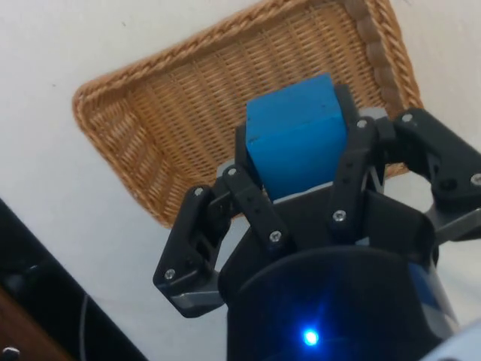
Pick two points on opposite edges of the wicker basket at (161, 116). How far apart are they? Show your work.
Real size: about 29.4 cm
Edge pixels: (109, 163), (398, 26)
Apparent size = sqrt((398 - 109)^2 + (163 - 26)^2) = 320 px
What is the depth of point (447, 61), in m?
0.418
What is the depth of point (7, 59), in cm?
49.0
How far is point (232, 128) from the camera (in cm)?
47.8
